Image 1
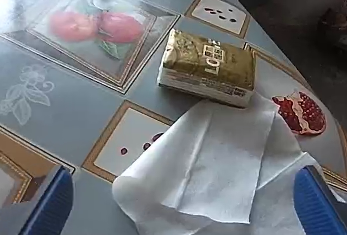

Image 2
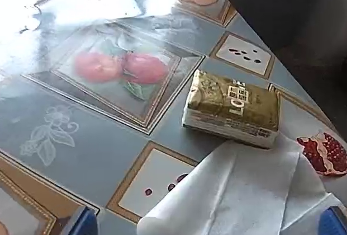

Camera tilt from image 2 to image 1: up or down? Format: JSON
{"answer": "down"}

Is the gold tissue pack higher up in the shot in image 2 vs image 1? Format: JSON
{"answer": "no"}

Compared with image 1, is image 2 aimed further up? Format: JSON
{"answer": "yes"}

